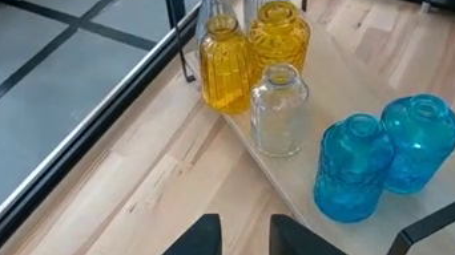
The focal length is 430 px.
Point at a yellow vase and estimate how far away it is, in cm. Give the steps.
Pixel: (229, 77)
Edges: (224, 14), (231, 111)
Span in the image = √((231 − 224)² + (111 − 14)²) = 97 px
True span ≈ 11.3 cm
Distance = focal length × true span / span in the image = 430 × 11.3 / 97 = 50.1 cm
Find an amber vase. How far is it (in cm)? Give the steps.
Pixel: (280, 31)
Edges: (248, 38), (309, 36)
Span in the image = √((309 − 248)² + (38 − 36)²) = 61 px
True span ≈ 6.8 cm
Distance = focal length × true span / span in the image = 430 × 6.8 / 61 = 47.9 cm
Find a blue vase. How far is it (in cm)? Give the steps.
Pixel: (357, 148)
Edges: (319, 157), (385, 178)
Span in the image = √((385 − 319)² + (178 − 157)²) = 69 px
True span ≈ 5.8 cm
Distance = focal length × true span / span in the image = 430 × 5.8 / 69 = 36.1 cm
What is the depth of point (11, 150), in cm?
173.5
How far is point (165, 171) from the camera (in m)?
0.537
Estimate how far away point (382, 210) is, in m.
0.425
